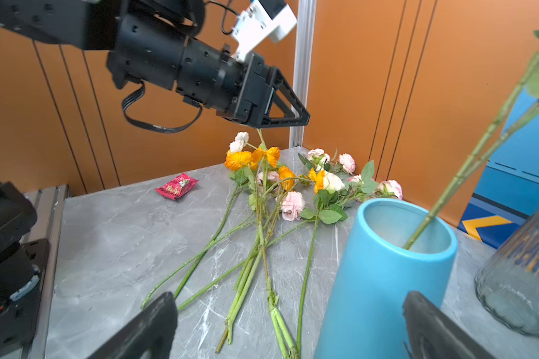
**To drag the blue vase at (362, 339) away from the centre of the photo, which way should it be pulled, right or left?**
right

**After a pan to centre the blue vase at (362, 339) that stops halfway, on which side of centre does the blue vase at (362, 339) remain, left or right?**
right

**Suppose the blue vase at (362, 339) and the stem at (303, 294) were shifted, keeping their distances from the camera, so it looked straight through both. Which would be at the back, the stem at (303, 294) or the blue vase at (362, 339)?**
the stem

